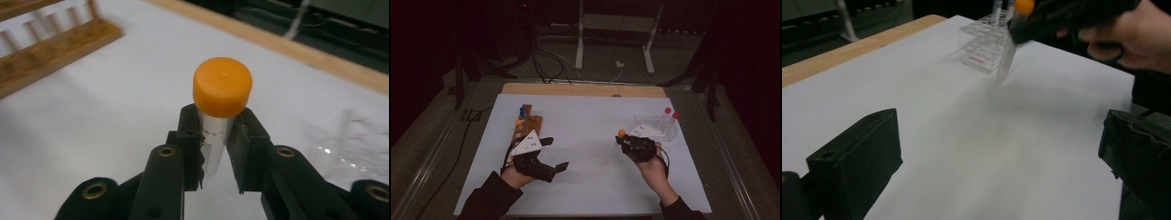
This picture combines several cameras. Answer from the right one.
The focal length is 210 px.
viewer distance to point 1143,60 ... 257 mm
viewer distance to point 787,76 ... 394 mm
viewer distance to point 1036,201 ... 240 mm
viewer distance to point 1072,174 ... 271 mm
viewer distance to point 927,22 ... 630 mm
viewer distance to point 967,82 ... 398 mm
